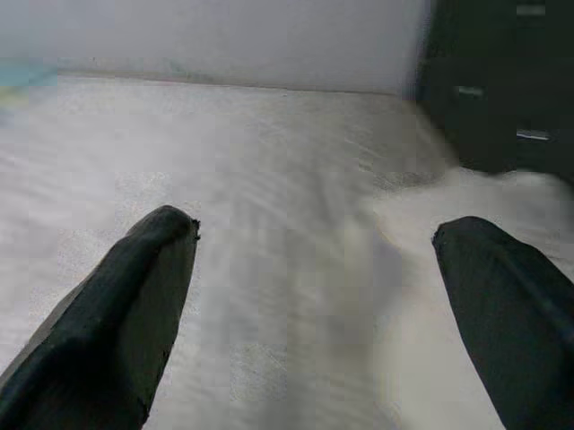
<question>Distance of the spot at pixel (192,122) from the lens, in meters?</question>
<answer>1.049 metres.</answer>
<question>For this image, determine the depth of the spot at pixel (432,13). (in meters)</question>
<answer>1.062 metres.</answer>
<question>Figure out whether the spot at pixel (139,233) or the spot at pixel (306,148) is nearer the camera.</question>
<answer>The spot at pixel (139,233).</answer>
<question>I want to know how far the spot at pixel (61,326) is from the camera. (in meters)</question>
<answer>0.057 metres.</answer>
<question>Can you tell me whether the spot at pixel (505,291) or the spot at pixel (90,134) is closer to the camera?</question>
<answer>The spot at pixel (505,291).</answer>
<question>Give an estimate of the distance between the spot at pixel (505,291) and the spot at pixel (432,13). (in meters)</question>
<answer>1.214 metres.</answer>
